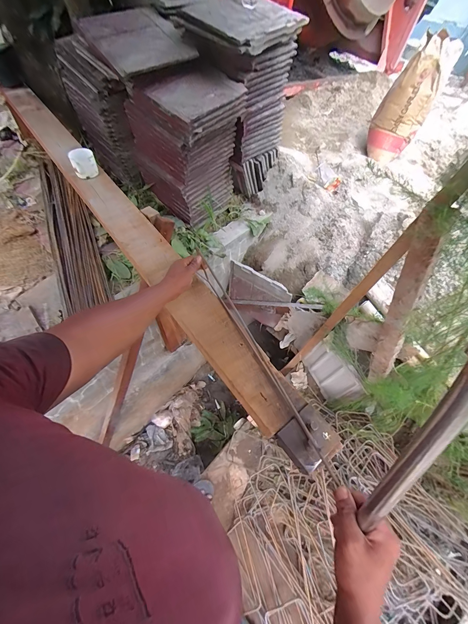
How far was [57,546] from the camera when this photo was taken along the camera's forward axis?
0.618 ft

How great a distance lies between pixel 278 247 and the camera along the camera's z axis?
156.5 cm

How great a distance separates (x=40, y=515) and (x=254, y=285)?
140.4 centimetres

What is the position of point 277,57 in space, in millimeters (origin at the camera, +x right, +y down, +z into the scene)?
(187, -1103, 1158)

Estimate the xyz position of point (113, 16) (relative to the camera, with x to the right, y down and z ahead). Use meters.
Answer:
(-0.556, -1.370, 1.237)

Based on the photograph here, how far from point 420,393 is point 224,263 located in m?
1.08

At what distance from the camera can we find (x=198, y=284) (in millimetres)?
749

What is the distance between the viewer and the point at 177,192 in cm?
137.9

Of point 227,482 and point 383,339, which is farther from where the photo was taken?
point 227,482

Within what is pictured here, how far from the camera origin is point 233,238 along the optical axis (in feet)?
4.82

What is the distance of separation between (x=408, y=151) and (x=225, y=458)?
2261 millimetres

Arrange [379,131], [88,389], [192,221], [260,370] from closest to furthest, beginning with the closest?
[260,370] < [88,389] < [192,221] < [379,131]

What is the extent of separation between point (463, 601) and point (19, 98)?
2886 mm

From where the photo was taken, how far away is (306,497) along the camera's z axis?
1152 millimetres

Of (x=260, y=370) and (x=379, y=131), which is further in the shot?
(x=379, y=131)

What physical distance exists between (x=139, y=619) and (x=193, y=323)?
518 mm

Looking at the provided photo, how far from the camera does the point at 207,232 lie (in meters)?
1.45

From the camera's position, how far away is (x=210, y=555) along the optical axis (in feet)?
1.06

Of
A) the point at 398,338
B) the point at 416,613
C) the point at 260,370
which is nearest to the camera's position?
the point at 260,370

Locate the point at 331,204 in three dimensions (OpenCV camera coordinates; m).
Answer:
(0.547, -0.603, 1.492)

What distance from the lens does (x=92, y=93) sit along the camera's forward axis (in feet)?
4.05

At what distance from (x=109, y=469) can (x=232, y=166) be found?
1490 millimetres

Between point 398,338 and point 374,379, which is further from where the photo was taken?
point 374,379
